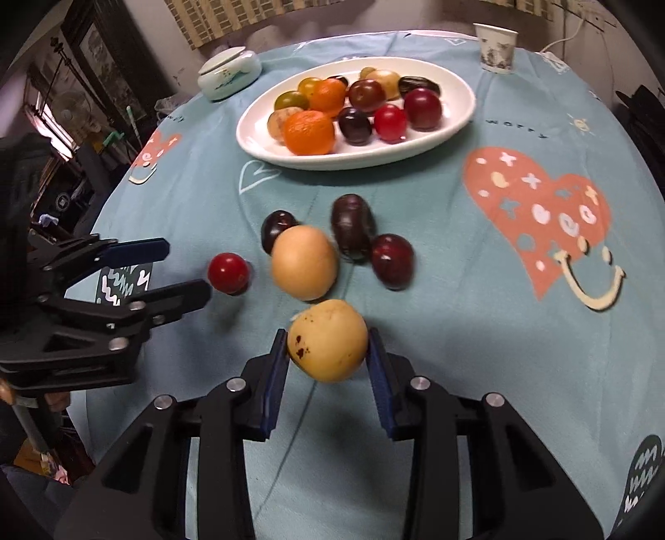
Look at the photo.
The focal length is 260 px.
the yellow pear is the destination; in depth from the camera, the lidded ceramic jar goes closer
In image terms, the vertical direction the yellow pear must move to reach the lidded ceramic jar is up.
